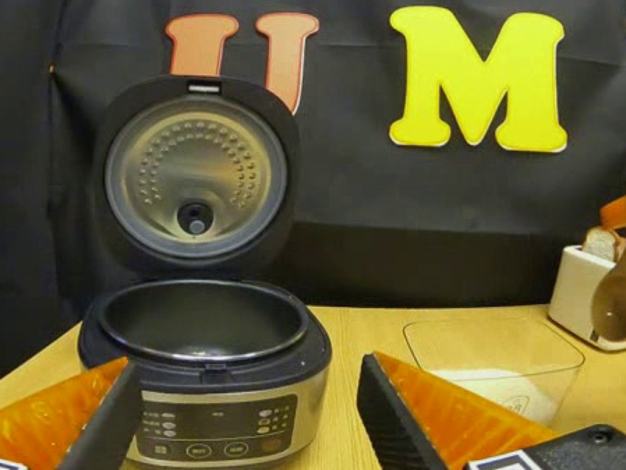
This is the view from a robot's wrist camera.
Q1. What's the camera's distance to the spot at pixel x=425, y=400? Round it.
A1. Approx. 12 cm.

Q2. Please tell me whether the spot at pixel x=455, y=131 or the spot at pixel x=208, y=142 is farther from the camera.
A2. The spot at pixel x=455, y=131.

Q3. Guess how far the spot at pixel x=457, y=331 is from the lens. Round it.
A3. Approx. 71 cm.

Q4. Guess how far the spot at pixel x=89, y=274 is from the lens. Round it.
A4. Approx. 86 cm.

